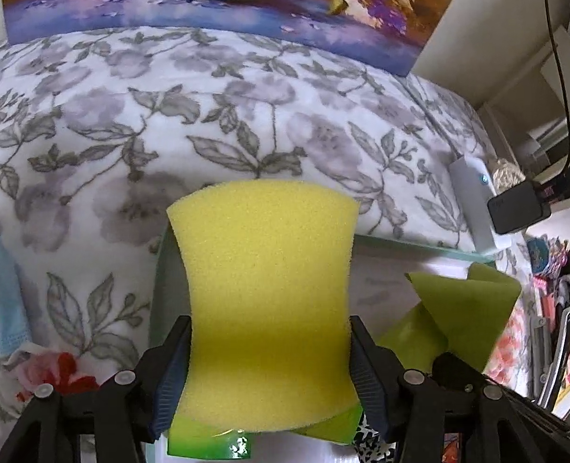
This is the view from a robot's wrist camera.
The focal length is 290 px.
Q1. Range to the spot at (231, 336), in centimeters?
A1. approx. 9.6 centimeters

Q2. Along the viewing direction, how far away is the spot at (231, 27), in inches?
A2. approx. 11.4 inches

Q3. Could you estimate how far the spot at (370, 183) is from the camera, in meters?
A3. approx. 0.253 meters

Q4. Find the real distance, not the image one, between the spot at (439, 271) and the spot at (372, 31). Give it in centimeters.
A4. approx. 30.4 centimeters

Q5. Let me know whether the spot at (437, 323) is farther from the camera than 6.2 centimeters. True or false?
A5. true

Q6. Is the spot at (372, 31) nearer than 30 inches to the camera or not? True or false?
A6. true

